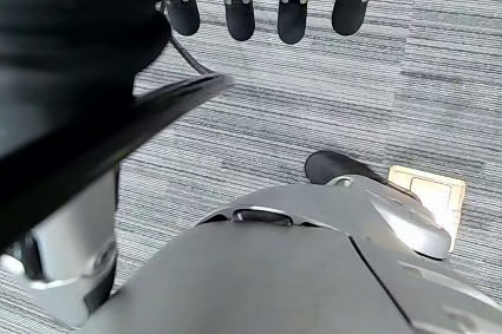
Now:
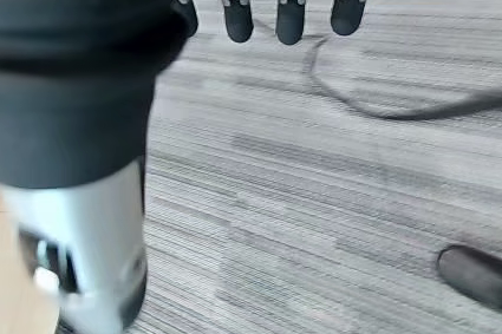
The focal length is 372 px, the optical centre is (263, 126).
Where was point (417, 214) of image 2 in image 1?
[291, 131]
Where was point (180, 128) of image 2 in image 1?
hidden
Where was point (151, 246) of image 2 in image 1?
hidden
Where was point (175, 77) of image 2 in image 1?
hidden
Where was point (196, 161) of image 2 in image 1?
hidden
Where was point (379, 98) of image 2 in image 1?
hidden
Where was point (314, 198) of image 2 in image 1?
[202, 124]
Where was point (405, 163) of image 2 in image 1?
[282, 86]
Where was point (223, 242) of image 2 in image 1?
hidden
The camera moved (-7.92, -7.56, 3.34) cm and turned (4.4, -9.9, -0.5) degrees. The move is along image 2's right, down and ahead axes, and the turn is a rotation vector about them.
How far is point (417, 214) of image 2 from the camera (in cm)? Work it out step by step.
In image 1: (291, 131)
Lens distortion: small
Without the rotation = (291, 131) rotated by (-4.4, 9.9, 0.5) degrees = (357, 161)
Disparity in x = 357 - 417 = -60 px
Pixels from centre = 357 - 263 = 94 px
Depth = (focal length * move right - pixels from centre * move ahead) / disparity = (372 * (-7.92) - 94 * 3.34) / (-60) = (-2946.24 - 313.96) / (-60) = -3260.2 / (-60) = 54.3 cm
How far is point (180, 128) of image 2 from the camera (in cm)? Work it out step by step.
In image 1: hidden, so can't triangulate
Estimated depth ~ 75.3 cm
